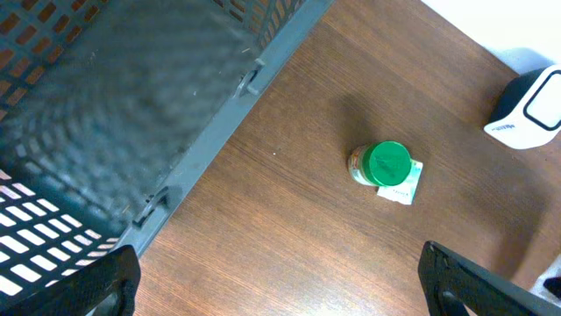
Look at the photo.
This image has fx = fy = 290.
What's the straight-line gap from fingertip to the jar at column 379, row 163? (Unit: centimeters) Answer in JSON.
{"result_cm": 34.2}
